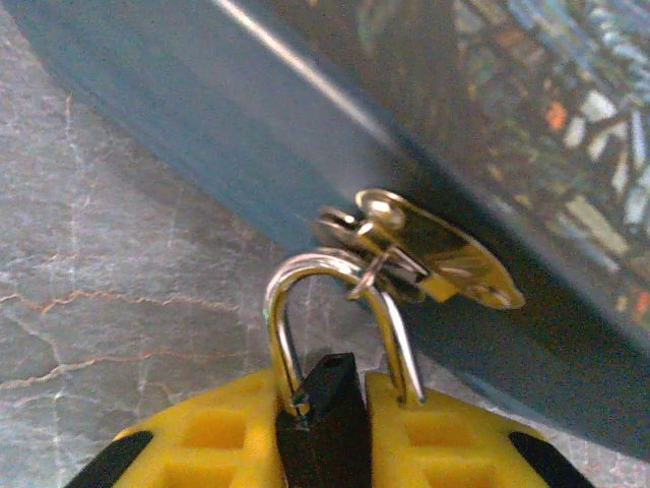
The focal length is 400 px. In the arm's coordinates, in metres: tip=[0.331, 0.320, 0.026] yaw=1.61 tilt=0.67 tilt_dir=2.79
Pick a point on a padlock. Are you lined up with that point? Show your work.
Padlock: at (323, 391)
Where the gripper would land if it went straight down: (330, 390)
Offset right in the picture ≈ -0.007 m
Offset up in the picture ≈ 0.004 m
Picture right, in the arm's axes = (cos(yaw), sin(yaw)) = (cos(1.61), sin(1.61)) = (-0.039, 0.999)
Picture up, in the arm's axes = (-sin(yaw), cos(yaw)) = (-0.999, -0.039)
Move = offset right * picture right + offset up * picture up = -0.007 * (-0.039, 0.999) + 0.004 * (-0.999, -0.039) = (-0.004, -0.007) m
Goal = tip + move = (0.331, 0.320) + (-0.004, -0.007) = (0.327, 0.313) m
Distance to move = sqrt((-0.004)^2 + (-0.007)^2) = 0.008 m
Lined up (within 0.02 m)? 0.008 < 0.02, so yes
